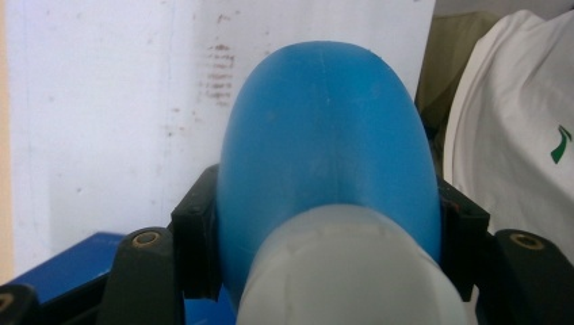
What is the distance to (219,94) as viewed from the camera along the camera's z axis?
0.36 meters

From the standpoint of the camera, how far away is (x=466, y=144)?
42.3cm

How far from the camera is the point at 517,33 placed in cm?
40.8

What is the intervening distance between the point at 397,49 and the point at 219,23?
0.21m

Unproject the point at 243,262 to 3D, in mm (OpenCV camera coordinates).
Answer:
(-11, 25, 74)

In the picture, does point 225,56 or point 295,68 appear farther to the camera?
point 225,56

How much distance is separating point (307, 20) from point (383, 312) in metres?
0.35

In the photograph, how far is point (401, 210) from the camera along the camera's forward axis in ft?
0.24

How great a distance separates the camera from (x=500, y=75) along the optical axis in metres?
0.41

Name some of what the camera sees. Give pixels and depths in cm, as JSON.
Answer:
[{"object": "white cap", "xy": [345, 270], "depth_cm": 5.3}]

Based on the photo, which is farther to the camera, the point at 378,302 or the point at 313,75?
the point at 313,75

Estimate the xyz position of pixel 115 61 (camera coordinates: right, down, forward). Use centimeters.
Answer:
(-21.0, -12.4, 35.8)

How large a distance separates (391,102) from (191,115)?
1.062 feet

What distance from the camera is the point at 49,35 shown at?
35.5 centimetres

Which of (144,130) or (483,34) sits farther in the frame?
(483,34)

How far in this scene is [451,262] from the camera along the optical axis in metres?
0.08

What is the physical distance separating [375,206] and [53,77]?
1.460 ft

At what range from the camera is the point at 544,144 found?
0.35 meters
